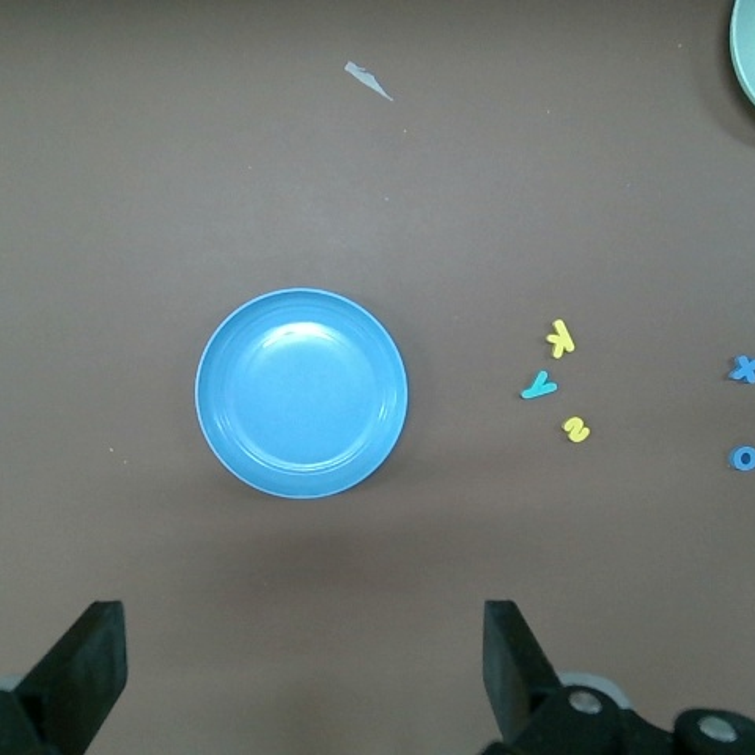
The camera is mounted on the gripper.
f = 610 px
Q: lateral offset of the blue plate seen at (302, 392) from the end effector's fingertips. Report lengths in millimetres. left: 31
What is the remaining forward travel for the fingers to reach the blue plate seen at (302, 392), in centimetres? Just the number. 42.5
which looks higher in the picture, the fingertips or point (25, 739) the fingertips
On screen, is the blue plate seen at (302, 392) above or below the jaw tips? above
